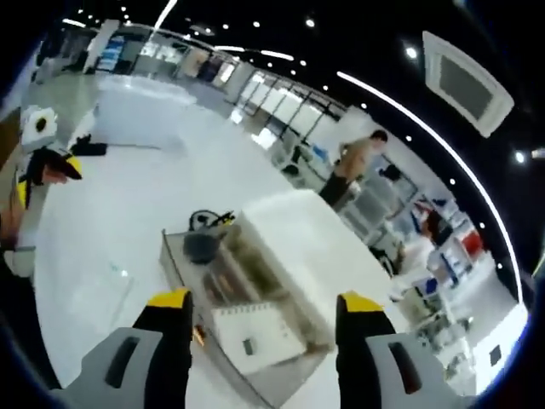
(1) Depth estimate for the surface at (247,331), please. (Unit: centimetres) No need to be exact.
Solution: Approximately 17 cm.
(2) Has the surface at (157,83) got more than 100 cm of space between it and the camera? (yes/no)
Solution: no
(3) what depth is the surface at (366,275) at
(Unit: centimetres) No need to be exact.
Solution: Maybe 22 cm.
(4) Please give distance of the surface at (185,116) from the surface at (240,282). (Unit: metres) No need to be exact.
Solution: Straight line: 1.27 m.
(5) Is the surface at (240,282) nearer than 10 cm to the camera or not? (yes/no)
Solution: no
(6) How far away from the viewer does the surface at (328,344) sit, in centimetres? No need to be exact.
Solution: Roughly 16 cm from the viewpoint.
